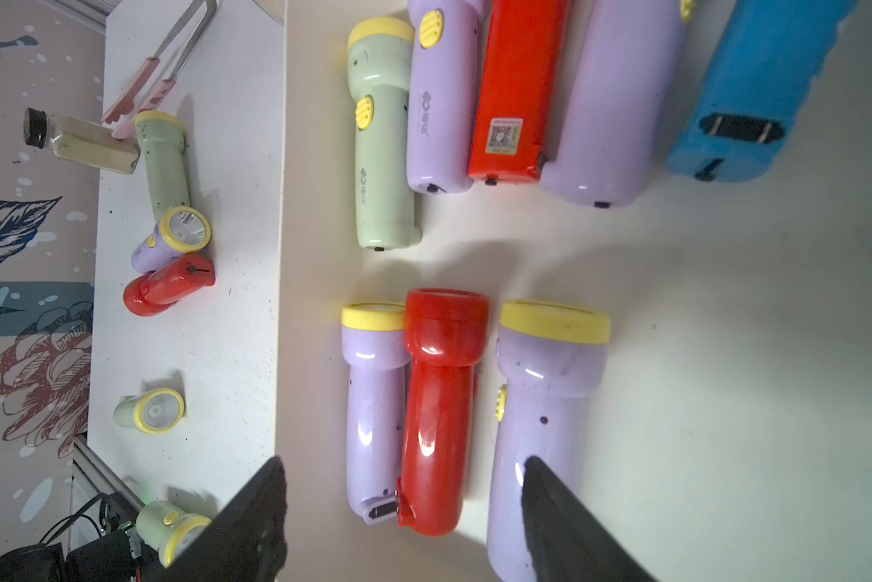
gripper to the red flashlight seen at (447, 316): go left or go right?
Answer: right
In gripper-forward terms, how far away is the lilac flashlight seen at (447, 21) from the tips?
Answer: Roughly 142 mm.
Side of the lilac flashlight seen at (447, 21) with respect to the end effector: left or right?
Answer: Right, judging by the image.
What's the vertical misalignment between the gripper heading and the lilac flashlight seen at (447, 21), seen in the wrist cam?
Answer: 127 mm up.
Moving forward 130 mm along where it's aimed, does the hand stay short of the red flashlight seen at (447, 316)?
Answer: no
